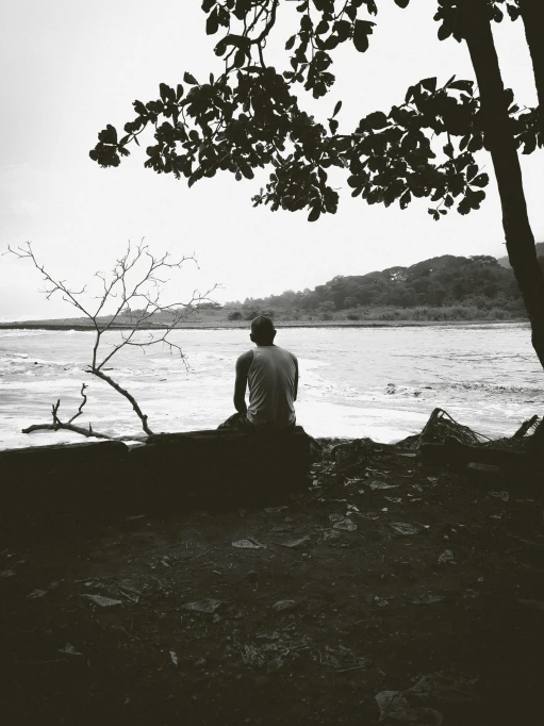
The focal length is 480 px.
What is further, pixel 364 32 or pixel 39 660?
pixel 364 32

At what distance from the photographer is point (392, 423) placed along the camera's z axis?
8951 mm

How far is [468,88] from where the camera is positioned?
10.4 ft

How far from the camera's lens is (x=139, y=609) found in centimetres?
259

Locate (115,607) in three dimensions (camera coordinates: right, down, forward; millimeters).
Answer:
(-852, 1332, 2590)

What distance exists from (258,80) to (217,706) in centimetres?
415

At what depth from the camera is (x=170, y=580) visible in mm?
2876

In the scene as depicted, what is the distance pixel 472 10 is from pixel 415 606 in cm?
386

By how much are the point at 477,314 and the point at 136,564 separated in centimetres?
5561

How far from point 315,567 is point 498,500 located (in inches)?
78.0

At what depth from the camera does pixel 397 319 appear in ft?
171

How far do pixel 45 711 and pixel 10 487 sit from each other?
1924 millimetres

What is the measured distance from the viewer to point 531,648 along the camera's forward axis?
2.22 m

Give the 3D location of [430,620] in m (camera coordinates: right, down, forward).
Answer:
(0.83, 1.35, 2.48)

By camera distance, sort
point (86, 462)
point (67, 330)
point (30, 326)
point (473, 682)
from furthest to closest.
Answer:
point (30, 326) > point (67, 330) > point (86, 462) > point (473, 682)

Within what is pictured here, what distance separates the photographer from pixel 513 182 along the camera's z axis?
349cm

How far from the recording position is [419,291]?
7394 cm

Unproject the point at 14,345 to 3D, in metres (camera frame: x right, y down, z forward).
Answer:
(-14.74, -0.99, 27.49)

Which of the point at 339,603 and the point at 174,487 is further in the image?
the point at 174,487

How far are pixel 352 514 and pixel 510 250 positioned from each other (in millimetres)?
2461

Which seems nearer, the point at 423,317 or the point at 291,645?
the point at 291,645

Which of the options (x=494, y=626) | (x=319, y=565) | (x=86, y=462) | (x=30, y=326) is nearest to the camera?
(x=494, y=626)

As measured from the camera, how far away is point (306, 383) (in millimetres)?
13720
